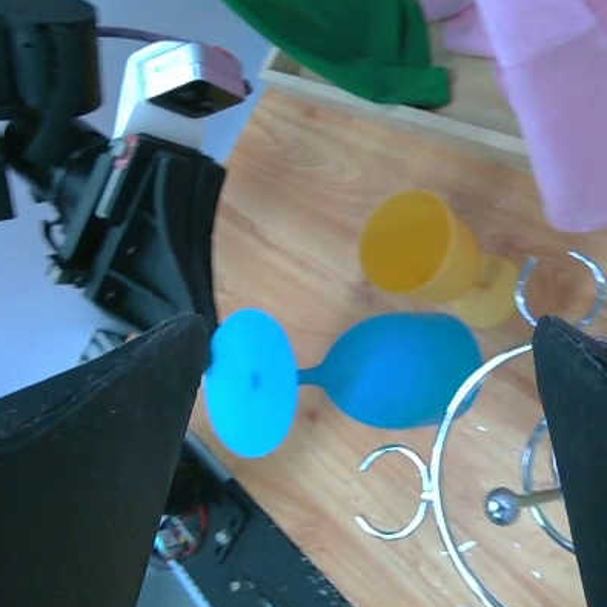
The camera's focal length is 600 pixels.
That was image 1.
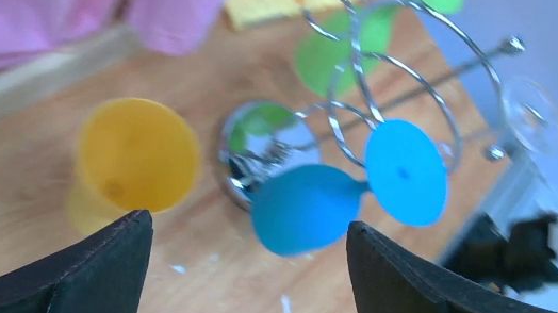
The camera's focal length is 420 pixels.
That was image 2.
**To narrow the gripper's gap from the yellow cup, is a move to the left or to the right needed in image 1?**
right

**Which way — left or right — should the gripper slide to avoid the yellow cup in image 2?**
right

